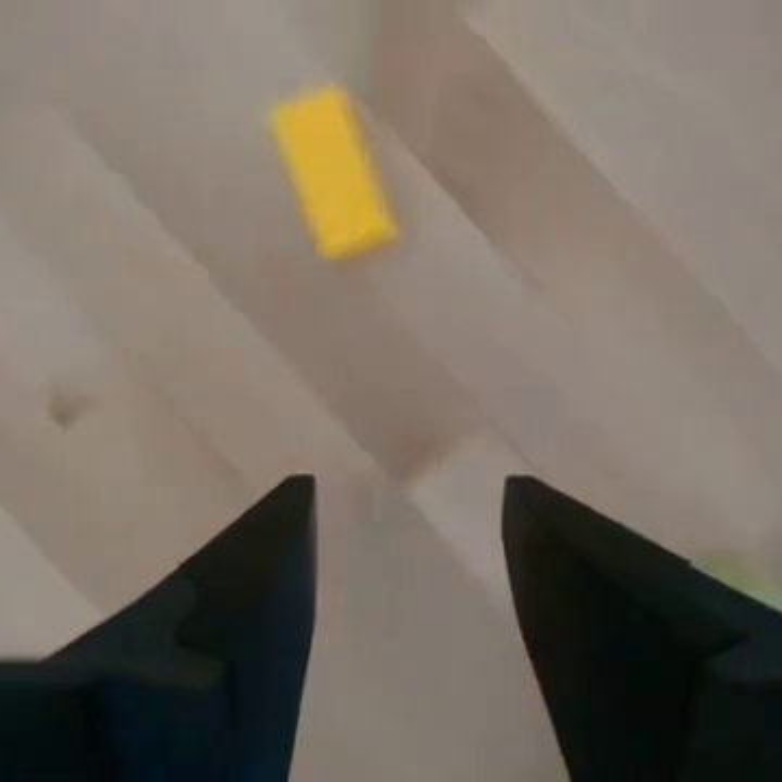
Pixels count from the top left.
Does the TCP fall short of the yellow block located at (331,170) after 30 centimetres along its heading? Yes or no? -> no
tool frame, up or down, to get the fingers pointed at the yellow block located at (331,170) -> up
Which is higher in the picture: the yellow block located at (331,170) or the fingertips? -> the yellow block located at (331,170)
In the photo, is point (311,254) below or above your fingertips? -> above
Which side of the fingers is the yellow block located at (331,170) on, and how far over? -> 1.6 centimetres left
